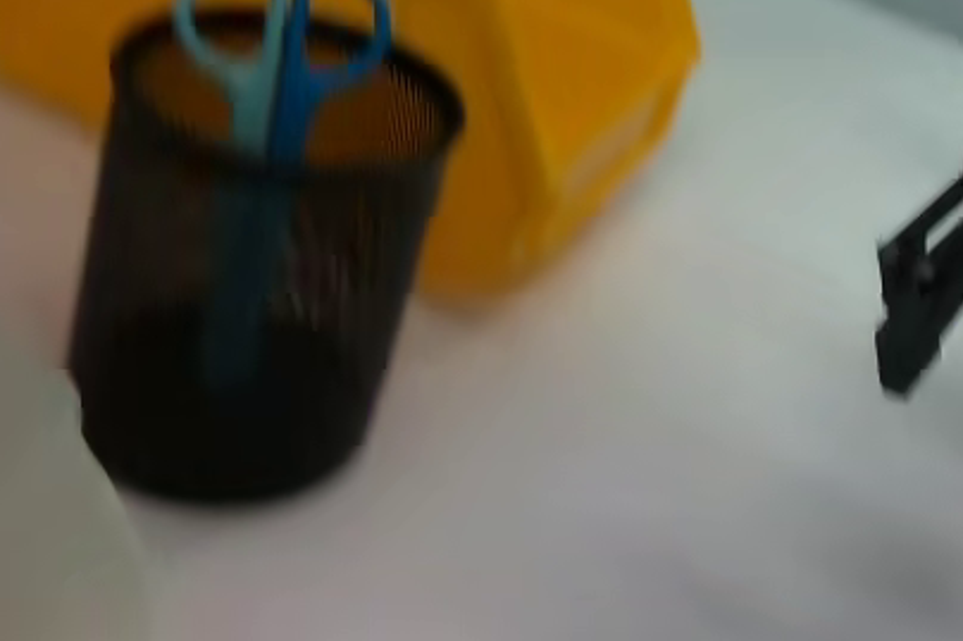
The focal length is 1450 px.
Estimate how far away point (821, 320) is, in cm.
52.3
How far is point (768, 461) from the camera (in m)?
0.442
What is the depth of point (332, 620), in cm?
33.9
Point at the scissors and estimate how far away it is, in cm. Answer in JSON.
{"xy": [275, 91], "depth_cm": 36.3}
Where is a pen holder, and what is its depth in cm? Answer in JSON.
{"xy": [306, 246], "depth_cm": 32.5}
